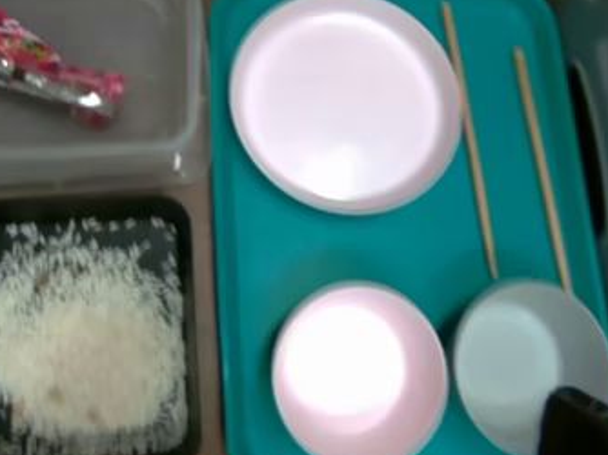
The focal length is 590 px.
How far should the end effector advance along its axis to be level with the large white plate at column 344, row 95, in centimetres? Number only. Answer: 40.0
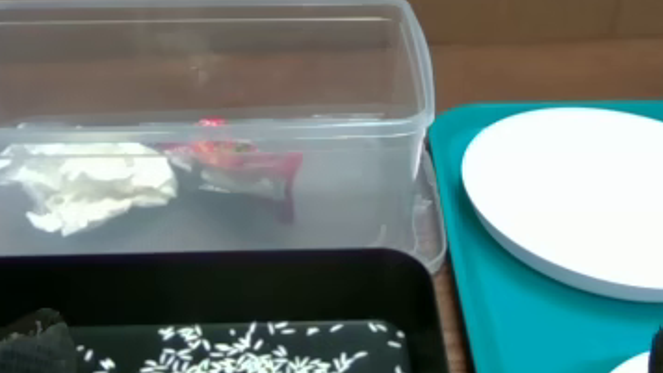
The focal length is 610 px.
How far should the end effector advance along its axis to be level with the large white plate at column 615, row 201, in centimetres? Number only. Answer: 25.5
